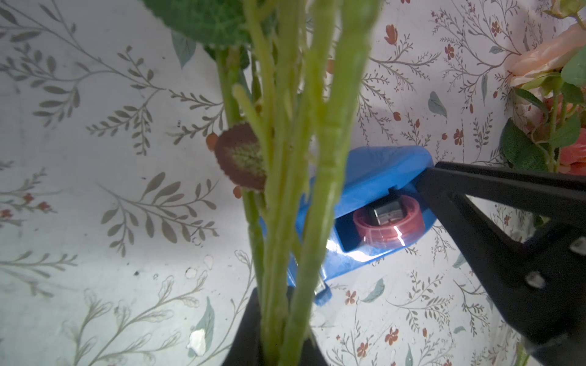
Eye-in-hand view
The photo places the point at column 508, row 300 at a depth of 0.088 metres.
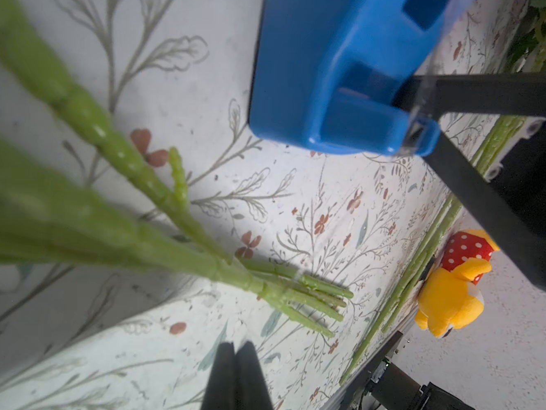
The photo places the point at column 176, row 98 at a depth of 0.069 metres.
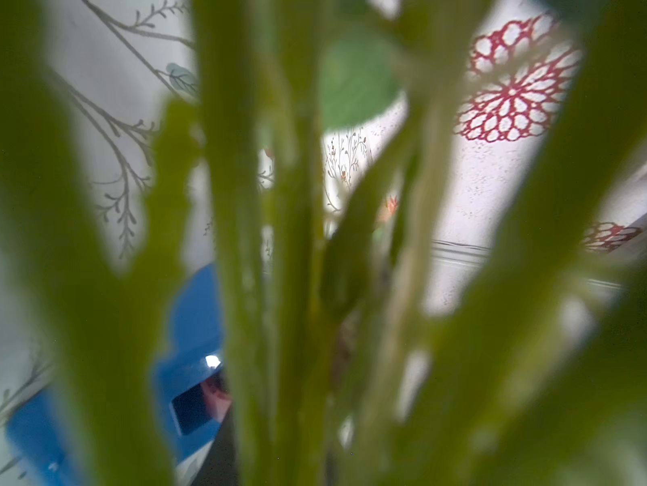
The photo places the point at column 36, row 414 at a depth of 0.073 metres.
